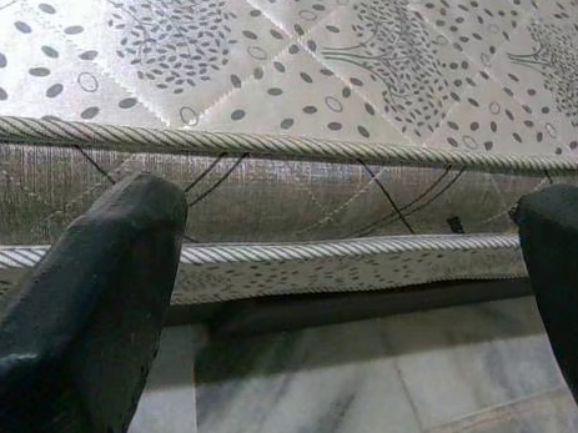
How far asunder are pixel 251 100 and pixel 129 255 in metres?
0.221

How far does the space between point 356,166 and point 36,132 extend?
167mm

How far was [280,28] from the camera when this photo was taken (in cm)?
31.1

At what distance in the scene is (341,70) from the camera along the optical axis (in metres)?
0.315

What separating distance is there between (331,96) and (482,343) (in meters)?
0.649

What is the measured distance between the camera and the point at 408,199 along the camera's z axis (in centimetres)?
32.4

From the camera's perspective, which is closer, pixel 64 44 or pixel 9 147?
pixel 9 147

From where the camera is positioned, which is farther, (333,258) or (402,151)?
(333,258)

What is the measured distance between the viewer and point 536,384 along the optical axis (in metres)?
0.824

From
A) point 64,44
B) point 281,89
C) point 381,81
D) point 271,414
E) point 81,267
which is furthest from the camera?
point 271,414

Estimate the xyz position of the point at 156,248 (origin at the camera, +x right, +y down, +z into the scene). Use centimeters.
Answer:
(-2.1, 0.5, 8.4)

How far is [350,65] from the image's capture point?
32.0 centimetres

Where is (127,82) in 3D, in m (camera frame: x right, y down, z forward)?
(-0.083, -0.069, 0.261)

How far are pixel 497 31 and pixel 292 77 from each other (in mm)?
202

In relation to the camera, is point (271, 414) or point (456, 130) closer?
point (456, 130)

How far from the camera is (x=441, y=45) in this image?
0.361 metres

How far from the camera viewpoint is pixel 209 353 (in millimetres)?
673

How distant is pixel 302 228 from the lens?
1.019 feet

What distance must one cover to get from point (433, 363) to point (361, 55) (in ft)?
1.918

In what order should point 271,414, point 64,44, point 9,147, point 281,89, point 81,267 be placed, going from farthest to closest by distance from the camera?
point 271,414, point 281,89, point 64,44, point 9,147, point 81,267

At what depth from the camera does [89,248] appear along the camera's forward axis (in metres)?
0.069

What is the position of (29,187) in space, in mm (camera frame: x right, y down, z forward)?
(-121, -14, 242)

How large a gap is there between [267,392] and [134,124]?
20.39 inches
